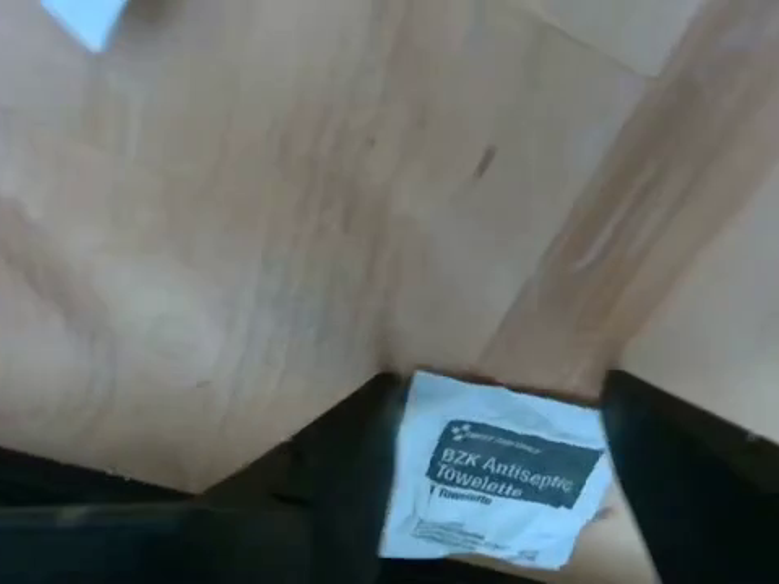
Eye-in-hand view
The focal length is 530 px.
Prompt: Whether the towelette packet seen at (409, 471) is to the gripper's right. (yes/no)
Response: no

